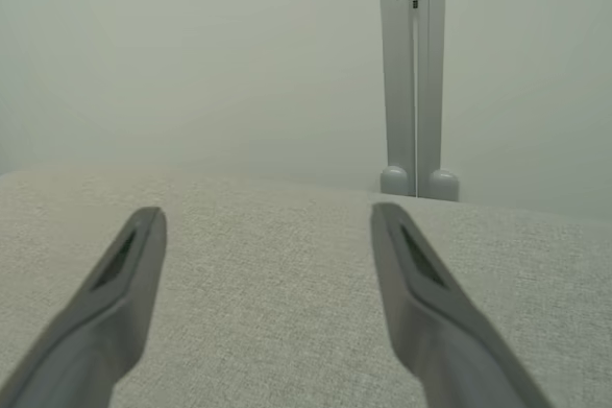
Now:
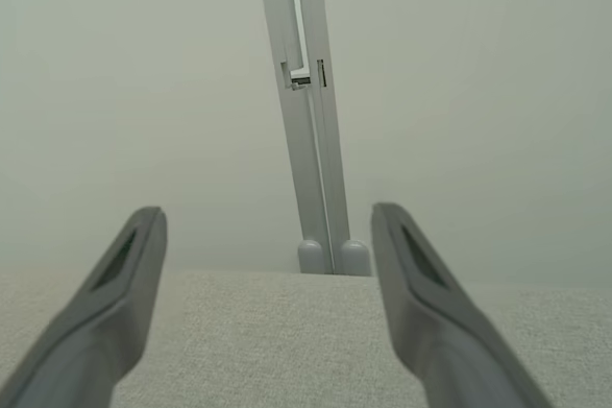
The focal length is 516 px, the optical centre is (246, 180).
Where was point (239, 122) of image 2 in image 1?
[332, 35]
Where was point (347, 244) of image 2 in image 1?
[436, 174]
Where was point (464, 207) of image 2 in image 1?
[577, 142]
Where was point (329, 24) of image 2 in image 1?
out of view
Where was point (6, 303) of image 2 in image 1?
[95, 200]
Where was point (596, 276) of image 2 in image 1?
out of view
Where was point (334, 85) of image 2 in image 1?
out of view
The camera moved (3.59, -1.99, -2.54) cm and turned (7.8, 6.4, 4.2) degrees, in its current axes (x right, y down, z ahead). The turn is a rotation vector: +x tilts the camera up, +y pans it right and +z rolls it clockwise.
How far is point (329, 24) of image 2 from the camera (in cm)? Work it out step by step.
In image 1: out of view, so can't triangulate
Depth by eye ~ 63.7 cm
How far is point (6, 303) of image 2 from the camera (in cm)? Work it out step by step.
In image 1: (95, 200)
Lens distortion: small
With the camera's turn undone = (95, 200) rotated by (-7.8, -6.4, -4.2) degrees = (32, 287)
Shift in x = 32 - 6 = 26 px
Pixels from centre = 32 - 246 = -214 px
Depth = (focal length * move right - pixels from centre * move ahead) / shift = (516 * 3.59 - (-214) * (-2.54)) / 26 = (1852.44 - 543.56) / 26 = 1308.88 / 26 = 50.3 cm
